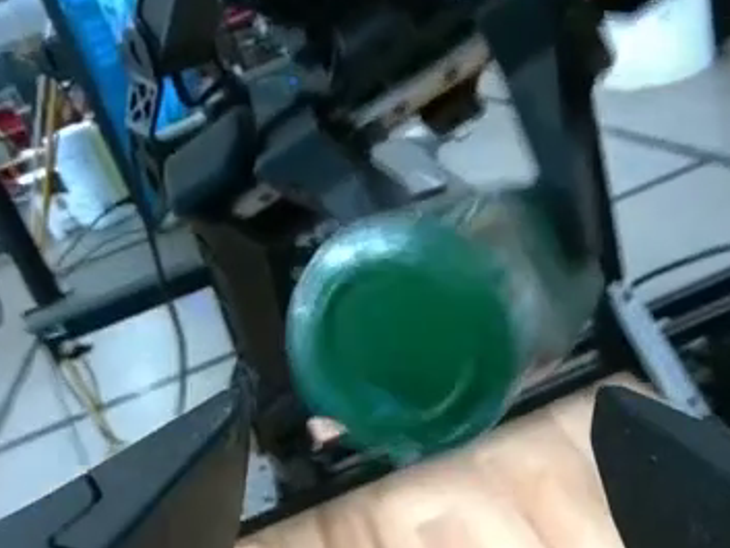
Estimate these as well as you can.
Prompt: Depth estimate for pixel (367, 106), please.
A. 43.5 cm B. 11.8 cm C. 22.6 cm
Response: C. 22.6 cm

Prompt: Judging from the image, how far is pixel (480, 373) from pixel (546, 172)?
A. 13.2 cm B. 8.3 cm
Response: B. 8.3 cm

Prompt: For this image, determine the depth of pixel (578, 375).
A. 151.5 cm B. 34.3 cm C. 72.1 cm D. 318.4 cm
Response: C. 72.1 cm

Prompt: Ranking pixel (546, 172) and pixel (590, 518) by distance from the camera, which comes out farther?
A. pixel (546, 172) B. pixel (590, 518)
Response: B. pixel (590, 518)

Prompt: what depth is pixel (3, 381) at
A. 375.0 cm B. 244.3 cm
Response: A. 375.0 cm

